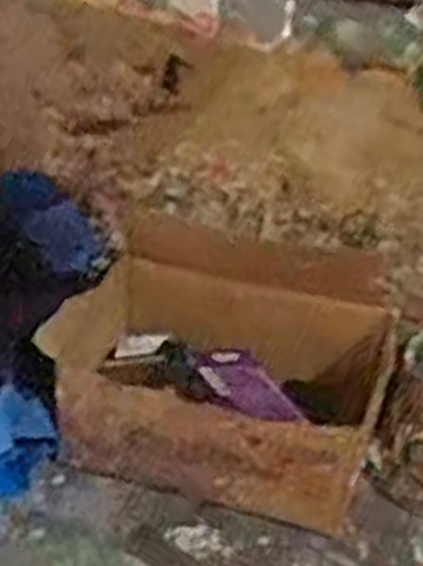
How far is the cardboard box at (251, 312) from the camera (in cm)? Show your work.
Endpoints: (38, 332), (376, 422)
Real size ≈ 25.0 cm
Apparent size = √((376 - 38)² + (422 - 332)²) = 350 px
Focal length ≈ 1040 px
Distance = focal length × real size / apparent size = 1040 × 25.0 / 350 = 74.3 cm
